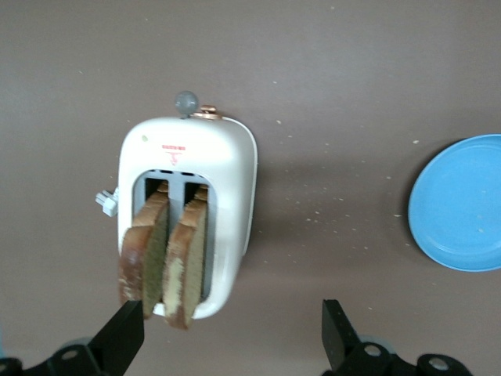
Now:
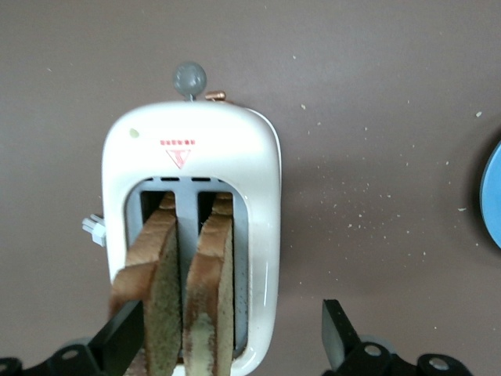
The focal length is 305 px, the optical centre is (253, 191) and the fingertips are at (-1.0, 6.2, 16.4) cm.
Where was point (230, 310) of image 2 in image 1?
[199, 265]
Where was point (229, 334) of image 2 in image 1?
[197, 281]
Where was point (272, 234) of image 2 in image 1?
[234, 217]
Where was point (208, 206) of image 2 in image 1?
[192, 193]
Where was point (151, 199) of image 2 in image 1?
[152, 184]
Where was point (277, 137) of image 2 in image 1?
[255, 144]
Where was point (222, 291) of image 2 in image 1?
[193, 248]
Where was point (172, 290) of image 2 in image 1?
[161, 248]
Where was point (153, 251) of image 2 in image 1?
[150, 219]
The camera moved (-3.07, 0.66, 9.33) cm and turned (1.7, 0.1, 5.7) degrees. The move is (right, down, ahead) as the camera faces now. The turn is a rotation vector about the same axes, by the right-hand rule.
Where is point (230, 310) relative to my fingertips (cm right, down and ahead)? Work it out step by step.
Match in image 1: (199, 265)
Lens distortion: small
Corrected for the turn = (199, 265) rotated by (-1.7, -0.1, -5.7) degrees = (206, 280)
Parallax in y = 280 - 310 = -30 px
Pixels from centre = 280 - 191 = 89 px
Depth = (focal length * move down - pixels from centre * move ahead) / parallax = (305 * 0.66 - 89 * 9.33) / (-30) = (201.3 - 830.37) / (-30) = -629.07 / (-30) = 21.0 cm
Right of the camera = (x - centre x) * depth / focal length = (230 - 253) * 21.0 / 305 = -1.6 cm
Down from the camera = (y - centre y) * depth / focal length = (310 - 191) * 21.0 / 305 = 8.2 cm
Offset = (right, down, depth) - fingertips = (-1.6, 8.2, 21.0) - (-1.0, 6.2, 16.4) = (-0.6, 2.0, 4.6) cm
Is that point where the fingertips would close? no
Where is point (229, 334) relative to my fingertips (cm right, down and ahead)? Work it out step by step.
Match in image 1: (197, 281)
Lens distortion: small
Corrected for the turn = (197, 281) rotated by (-1.7, -0.1, -5.7) degrees = (206, 296)
Parallax in y = 296 - 334 = -38 px
Pixels from centre = 296 - 191 = 105 px
Depth = (focal length * move down - pixels from centre * move ahead) / parallax = (305 * 0.66 - 105 * 9.33) / (-38) = (201.3 - 979.65) / (-38) = -778.35 / (-38) = 20.5 cm
Right of the camera = (x - centre x) * depth / focal length = (229 - 253) * 20.5 / 305 = -1.6 cm
Down from the camera = (y - centre y) * depth / focal length = (334 - 191) * 20.5 / 305 = 9.6 cm
Offset = (right, down, depth) - fingertips = (-1.6, 9.6, 20.5) - (-1.0, 6.2, 16.4) = (-0.6, 3.4, 4.1) cm
Is that point where the fingertips would close? no
